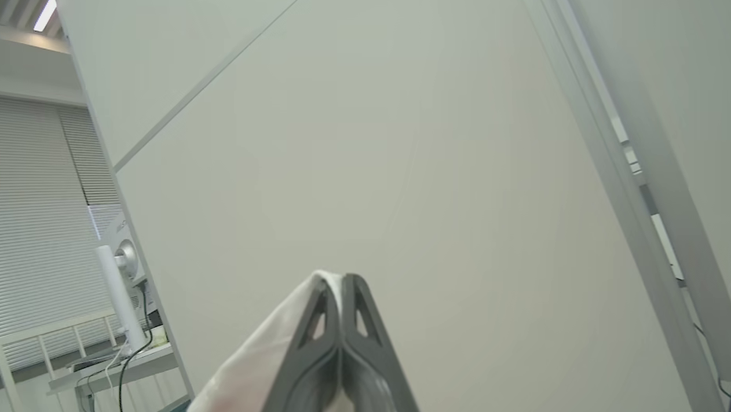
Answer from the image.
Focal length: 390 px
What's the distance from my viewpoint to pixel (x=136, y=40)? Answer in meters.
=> 0.87 m.
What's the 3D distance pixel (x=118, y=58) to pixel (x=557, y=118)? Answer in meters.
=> 0.93 m.
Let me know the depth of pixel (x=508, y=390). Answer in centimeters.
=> 56 cm.
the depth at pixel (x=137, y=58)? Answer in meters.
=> 0.87 m.
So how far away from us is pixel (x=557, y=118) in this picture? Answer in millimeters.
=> 531 mm.
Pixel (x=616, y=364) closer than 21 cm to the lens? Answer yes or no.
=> No.
